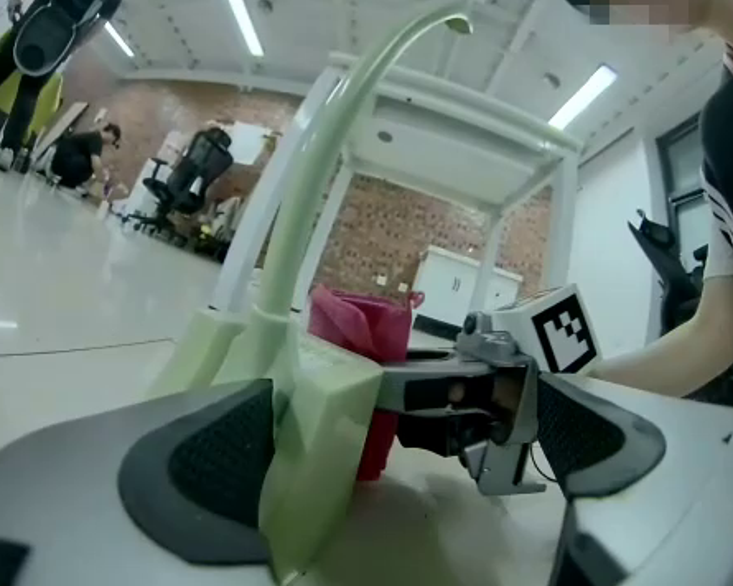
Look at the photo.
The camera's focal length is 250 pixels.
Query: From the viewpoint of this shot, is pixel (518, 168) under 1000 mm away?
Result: Yep
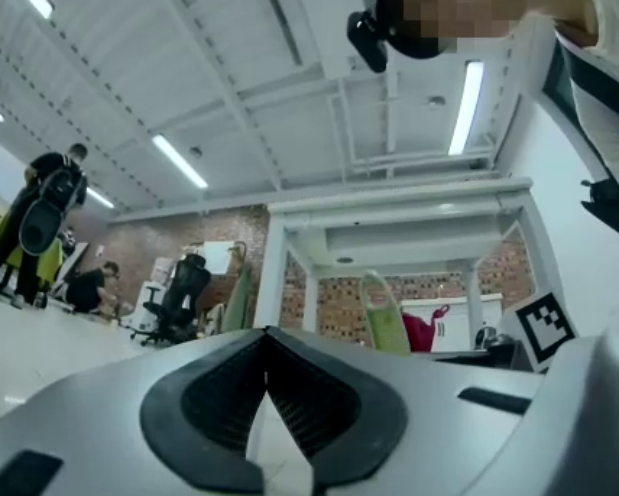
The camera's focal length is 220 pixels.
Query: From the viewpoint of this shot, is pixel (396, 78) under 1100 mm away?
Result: Nope
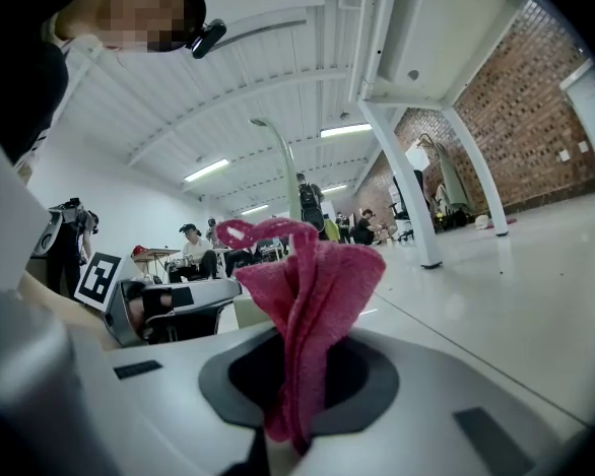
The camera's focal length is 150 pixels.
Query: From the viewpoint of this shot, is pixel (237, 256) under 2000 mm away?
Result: Nope
